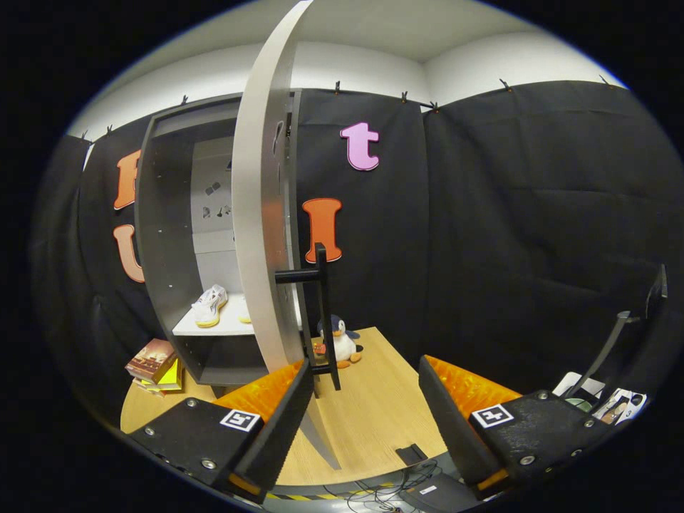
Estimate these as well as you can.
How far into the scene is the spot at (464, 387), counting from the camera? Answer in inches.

Around 3.5 inches.

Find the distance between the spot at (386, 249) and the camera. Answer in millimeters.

Around 1115 millimeters.

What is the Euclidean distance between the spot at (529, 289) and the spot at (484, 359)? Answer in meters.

Around 0.466 meters.

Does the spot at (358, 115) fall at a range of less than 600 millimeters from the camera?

No.

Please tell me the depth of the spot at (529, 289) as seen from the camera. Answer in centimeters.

Around 65.9 centimeters.

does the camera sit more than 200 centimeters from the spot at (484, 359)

No.

